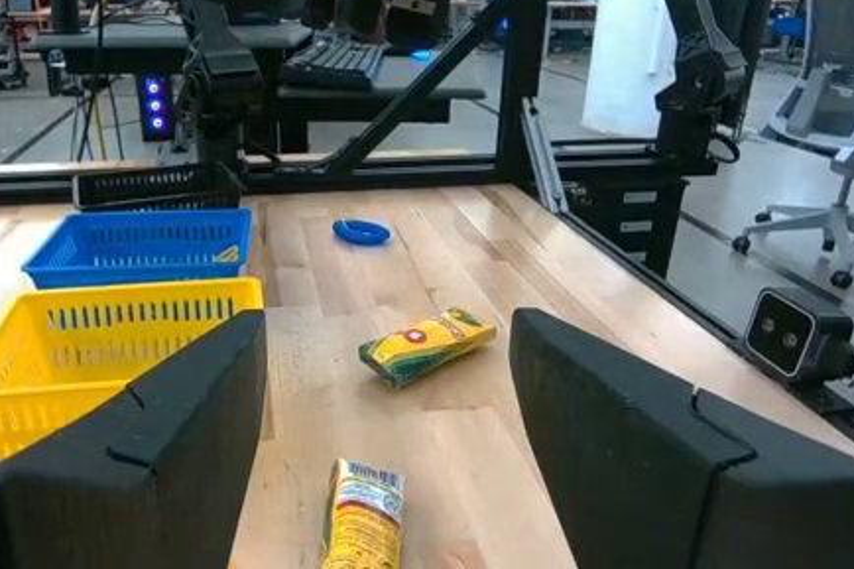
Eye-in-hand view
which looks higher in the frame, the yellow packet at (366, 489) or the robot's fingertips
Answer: The robot's fingertips are higher in the frame.
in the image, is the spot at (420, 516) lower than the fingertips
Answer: Yes.
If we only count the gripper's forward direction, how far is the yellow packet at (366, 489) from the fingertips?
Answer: Still 132 mm.
